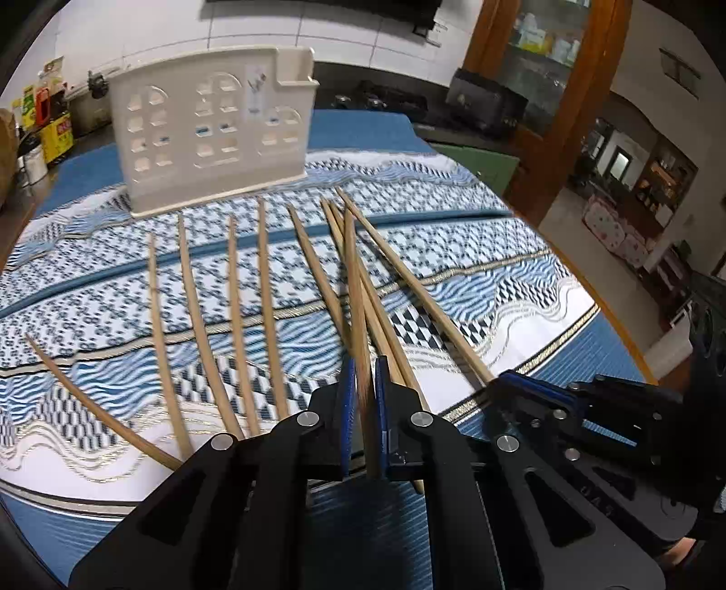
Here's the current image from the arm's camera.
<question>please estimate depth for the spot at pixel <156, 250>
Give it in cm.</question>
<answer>17 cm</answer>
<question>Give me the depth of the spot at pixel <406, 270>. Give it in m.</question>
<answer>0.21 m</answer>
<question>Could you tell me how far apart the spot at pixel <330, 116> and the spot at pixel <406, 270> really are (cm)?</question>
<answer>37 cm</answer>
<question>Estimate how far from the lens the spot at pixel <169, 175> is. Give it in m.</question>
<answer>0.19 m</answer>
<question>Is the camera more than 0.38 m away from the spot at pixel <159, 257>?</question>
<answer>No</answer>
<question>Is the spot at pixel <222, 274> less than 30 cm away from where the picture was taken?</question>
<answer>Yes</answer>
